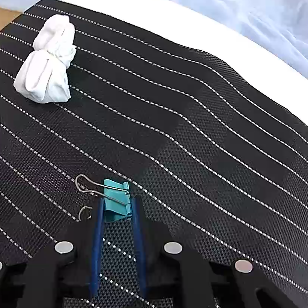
The teal binder clip located at (116, 201) is how far from the camera? Report lengths in metres.
0.134m.
Where along the depth axis is the black striped mat located at (191, 129), counting from the camera? Report lengths in metres.
Its depth is about 0.170m.
Check whether the distance from the camera to the spot at pixel (297, 144) is below 0.09m.
nope
Order the spot at pixel (16, 164) and the spot at pixel (217, 268) by distance to the camera: which is closest?
Looks like the spot at pixel (217, 268).
If I'm looking through this camera, how far away is the spot at pixel (55, 128)? Report lengths in metres.
I'd say 0.159m.
Would you say the spot at pixel (234, 103) sits under 0.4m away from the camera?
yep
